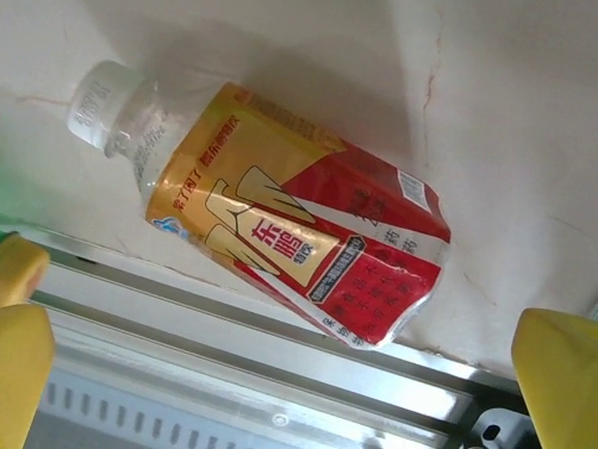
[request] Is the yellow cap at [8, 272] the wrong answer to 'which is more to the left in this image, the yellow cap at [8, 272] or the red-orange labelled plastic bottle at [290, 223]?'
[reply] no
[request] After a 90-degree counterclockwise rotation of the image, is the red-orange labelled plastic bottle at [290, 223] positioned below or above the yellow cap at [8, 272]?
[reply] above
